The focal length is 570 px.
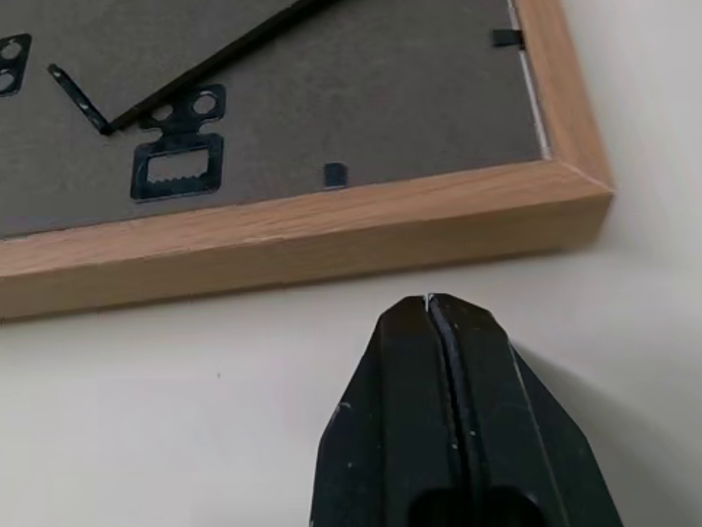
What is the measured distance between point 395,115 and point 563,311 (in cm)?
5.1

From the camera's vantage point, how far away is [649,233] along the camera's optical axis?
115 millimetres

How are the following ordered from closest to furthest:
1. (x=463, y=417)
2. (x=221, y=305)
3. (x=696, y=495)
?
(x=463, y=417) → (x=696, y=495) → (x=221, y=305)

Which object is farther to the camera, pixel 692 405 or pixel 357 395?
pixel 692 405

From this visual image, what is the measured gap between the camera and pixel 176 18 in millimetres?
136

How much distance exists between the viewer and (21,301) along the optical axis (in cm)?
12.5

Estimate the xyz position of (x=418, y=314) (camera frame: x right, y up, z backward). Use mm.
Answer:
(10, -7, -84)

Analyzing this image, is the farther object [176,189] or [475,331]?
[176,189]

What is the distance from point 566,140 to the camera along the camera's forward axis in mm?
104

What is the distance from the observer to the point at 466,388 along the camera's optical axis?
0.066 metres

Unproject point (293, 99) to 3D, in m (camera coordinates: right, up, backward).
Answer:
(-0.012, 0.035, -0.122)

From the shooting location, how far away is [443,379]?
2.69 inches

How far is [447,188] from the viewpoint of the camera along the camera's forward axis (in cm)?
10.5

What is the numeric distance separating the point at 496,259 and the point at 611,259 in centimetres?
2.3

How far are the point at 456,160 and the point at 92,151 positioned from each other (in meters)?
0.079

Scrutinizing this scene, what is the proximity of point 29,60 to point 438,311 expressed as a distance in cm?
12.4

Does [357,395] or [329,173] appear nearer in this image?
[357,395]

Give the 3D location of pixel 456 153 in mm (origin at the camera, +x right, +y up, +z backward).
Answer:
(20, 21, -108)

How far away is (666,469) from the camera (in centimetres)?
9.6

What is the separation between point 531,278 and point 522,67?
43mm

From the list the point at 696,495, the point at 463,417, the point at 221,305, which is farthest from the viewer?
the point at 221,305

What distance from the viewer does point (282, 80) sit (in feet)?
0.409
